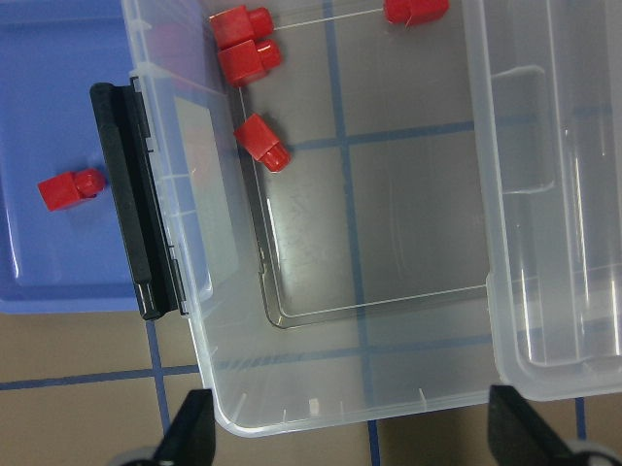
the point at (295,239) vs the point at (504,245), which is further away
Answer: The point at (295,239)
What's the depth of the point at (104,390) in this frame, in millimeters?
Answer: 520 mm
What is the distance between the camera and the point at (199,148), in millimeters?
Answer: 368 mm
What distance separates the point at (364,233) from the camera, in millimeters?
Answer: 484 mm
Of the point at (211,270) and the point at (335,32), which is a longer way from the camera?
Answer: The point at (335,32)
